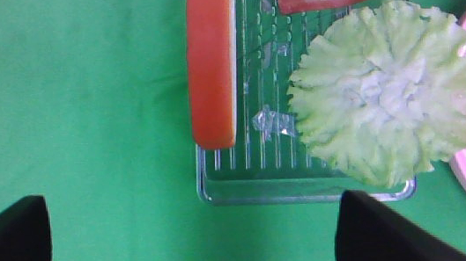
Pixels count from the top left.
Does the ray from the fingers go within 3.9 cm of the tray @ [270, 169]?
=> no
